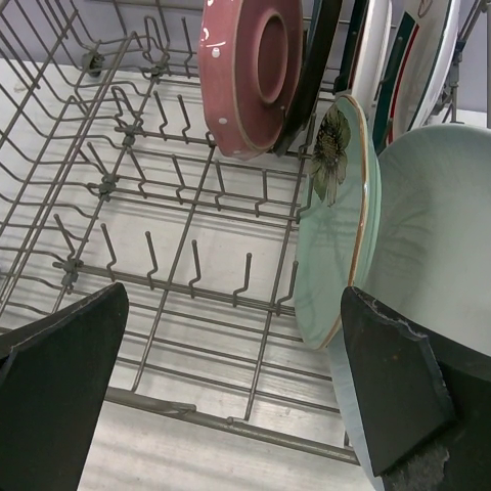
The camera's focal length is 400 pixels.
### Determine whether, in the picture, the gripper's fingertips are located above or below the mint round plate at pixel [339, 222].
below

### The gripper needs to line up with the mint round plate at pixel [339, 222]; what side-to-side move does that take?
right 7.9 cm

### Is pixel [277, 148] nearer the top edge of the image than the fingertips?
yes

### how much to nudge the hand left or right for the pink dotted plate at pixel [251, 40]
right 0.6 cm

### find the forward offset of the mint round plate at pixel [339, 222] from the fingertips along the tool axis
14.5 cm

